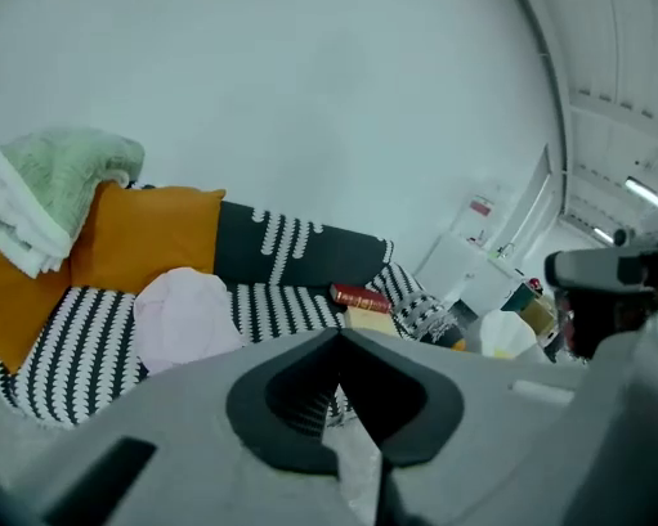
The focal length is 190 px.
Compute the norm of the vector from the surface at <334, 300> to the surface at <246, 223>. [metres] 0.488 m
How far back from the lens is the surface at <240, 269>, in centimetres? 77.3 cm
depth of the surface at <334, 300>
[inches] 33.9 in
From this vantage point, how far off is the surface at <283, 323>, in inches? 28.2 in
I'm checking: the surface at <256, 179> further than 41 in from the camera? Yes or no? no
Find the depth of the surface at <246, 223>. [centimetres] 71.4 cm
